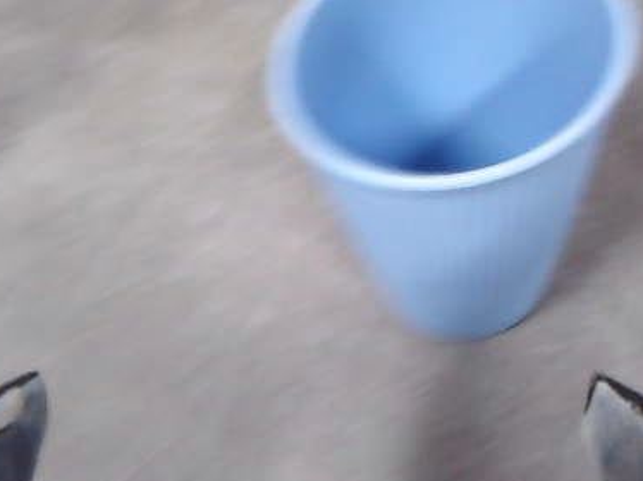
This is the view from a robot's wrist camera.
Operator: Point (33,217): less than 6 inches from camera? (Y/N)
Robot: N
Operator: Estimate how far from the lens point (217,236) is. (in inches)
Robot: about 11.8 inches
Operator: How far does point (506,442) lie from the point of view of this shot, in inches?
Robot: about 9.3 inches
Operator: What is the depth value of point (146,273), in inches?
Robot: about 11.7 inches
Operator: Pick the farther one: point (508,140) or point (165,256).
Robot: point (165,256)
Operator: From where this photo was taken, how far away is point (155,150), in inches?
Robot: about 13.0 inches
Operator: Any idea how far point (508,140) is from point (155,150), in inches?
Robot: about 6.2 inches
